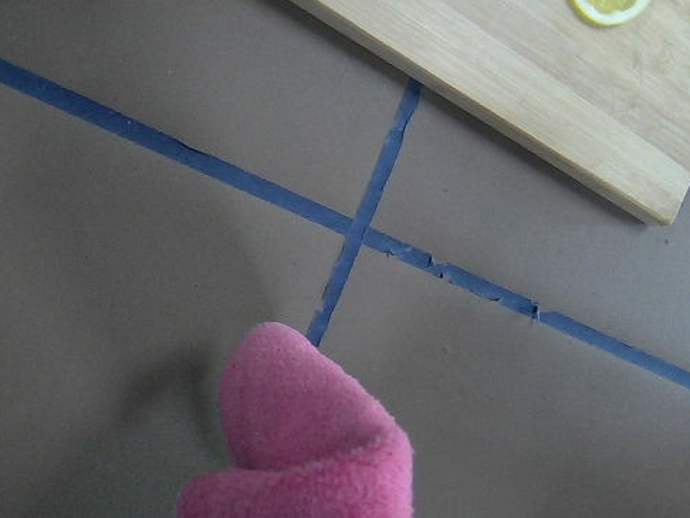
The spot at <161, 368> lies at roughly 12.8in from the camera.
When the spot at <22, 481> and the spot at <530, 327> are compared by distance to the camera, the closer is the spot at <22, 481>.
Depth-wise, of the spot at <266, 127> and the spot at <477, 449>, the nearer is the spot at <266, 127>.
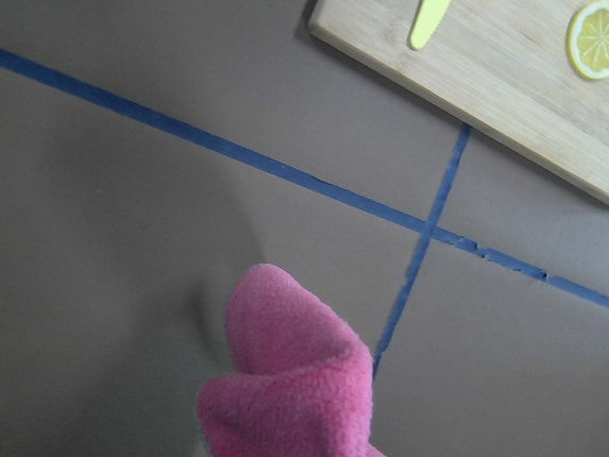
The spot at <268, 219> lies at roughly 13.4in from the camera.
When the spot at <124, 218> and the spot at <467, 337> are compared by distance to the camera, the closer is the spot at <124, 218>.
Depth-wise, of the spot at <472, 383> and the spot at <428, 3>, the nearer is the spot at <428, 3>.
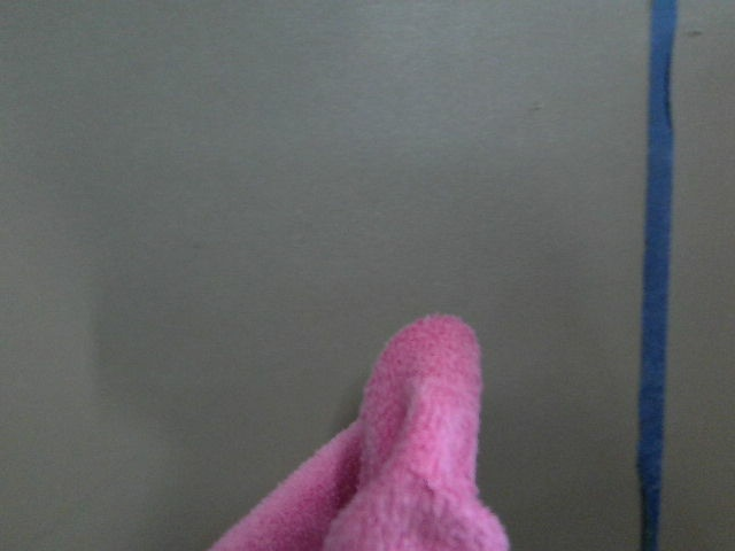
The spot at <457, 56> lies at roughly 7.3in from the camera.
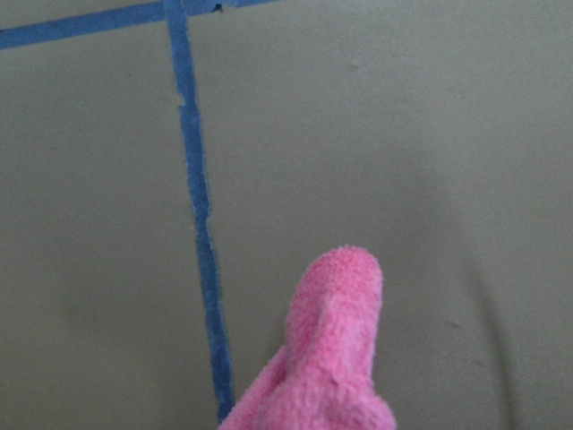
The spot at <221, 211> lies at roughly 7.6in from the camera.
